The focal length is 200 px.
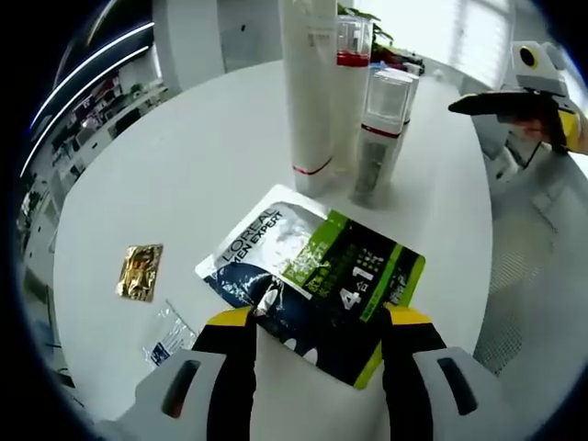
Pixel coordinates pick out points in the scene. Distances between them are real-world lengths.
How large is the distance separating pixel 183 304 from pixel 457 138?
51.7 cm

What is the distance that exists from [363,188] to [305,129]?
0.235ft

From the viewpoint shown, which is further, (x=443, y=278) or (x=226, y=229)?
(x=226, y=229)

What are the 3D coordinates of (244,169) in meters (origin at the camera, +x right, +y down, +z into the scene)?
(-0.082, -0.069, 0.218)

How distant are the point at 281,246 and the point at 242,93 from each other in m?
0.506

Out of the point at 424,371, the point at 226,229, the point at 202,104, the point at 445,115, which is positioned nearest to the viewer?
the point at 424,371

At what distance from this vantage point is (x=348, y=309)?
5.01 inches

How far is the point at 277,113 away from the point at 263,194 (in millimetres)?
215

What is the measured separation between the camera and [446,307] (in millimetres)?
125

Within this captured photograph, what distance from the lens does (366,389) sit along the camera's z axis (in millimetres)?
95

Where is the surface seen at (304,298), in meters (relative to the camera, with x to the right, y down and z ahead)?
(-0.006, 0.051, 0.131)

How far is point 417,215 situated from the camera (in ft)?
0.586

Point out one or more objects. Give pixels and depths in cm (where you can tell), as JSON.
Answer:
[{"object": "clear packet", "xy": [167, 333]}, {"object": "small gold packet", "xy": [140, 271]}, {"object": "clear cap", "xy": [389, 97]}, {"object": "tall white tube", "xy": [307, 92], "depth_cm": 10.4}, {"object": "red collar", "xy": [349, 64], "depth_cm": 11.2}, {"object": "round white worktop", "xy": [184, 156], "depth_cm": 24.7}]

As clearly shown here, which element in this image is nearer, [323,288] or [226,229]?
[323,288]

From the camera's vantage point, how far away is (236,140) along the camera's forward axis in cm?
26.2

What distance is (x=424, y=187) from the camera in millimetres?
202

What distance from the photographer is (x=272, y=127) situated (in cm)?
28.0

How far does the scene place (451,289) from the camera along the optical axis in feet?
0.438
